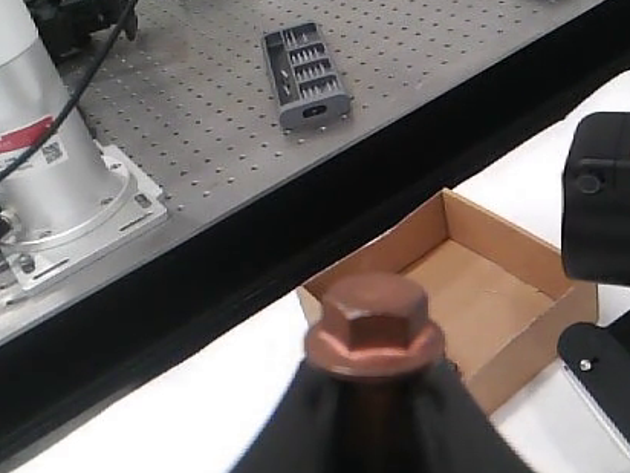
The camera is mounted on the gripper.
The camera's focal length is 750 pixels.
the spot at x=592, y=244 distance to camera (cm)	31
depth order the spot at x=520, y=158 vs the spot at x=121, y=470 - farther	spot at x=520, y=158
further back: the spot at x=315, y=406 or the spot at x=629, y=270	spot at x=629, y=270
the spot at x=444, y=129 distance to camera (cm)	71
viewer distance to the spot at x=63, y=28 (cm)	88
